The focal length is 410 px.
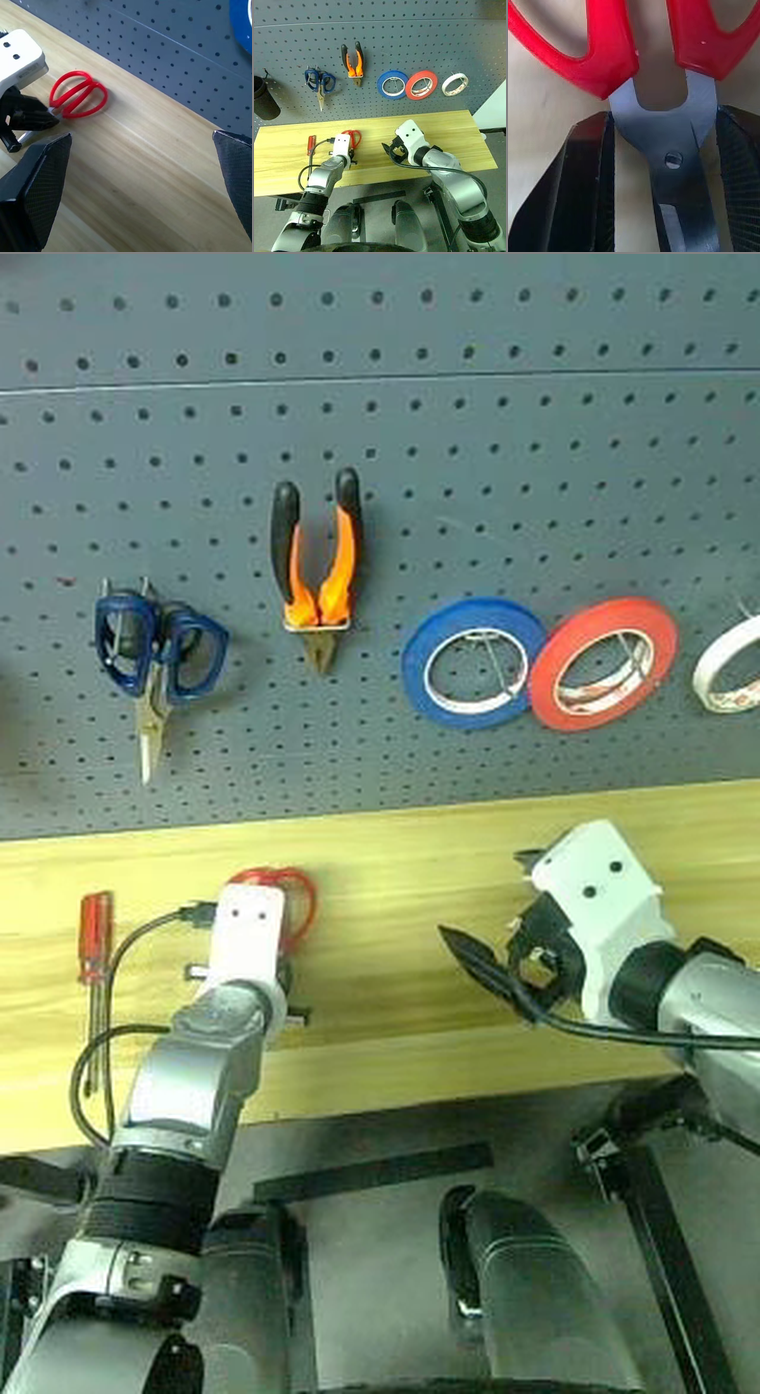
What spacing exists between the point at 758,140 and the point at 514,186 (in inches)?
2.66

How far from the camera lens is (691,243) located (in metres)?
0.102

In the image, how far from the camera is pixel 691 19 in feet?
0.305

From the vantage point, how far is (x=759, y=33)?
0.323 feet

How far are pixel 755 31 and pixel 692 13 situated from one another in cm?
1.7

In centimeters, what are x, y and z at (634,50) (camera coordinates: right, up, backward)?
(0.0, 1.8, -9.6)

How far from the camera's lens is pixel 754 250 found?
7.7 cm

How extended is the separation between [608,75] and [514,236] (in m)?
0.043

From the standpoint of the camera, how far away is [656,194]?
0.329 ft

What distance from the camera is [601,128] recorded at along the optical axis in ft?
0.280

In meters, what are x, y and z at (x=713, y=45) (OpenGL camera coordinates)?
(0.018, 0.019, -0.094)

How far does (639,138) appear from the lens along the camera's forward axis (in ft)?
0.320

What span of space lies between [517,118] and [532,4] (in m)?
0.030

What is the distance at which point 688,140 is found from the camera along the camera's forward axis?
0.320ft

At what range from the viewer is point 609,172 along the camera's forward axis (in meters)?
0.085

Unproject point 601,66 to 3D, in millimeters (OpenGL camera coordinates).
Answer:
(-8, 14, -96)

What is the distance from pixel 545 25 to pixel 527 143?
0.106ft
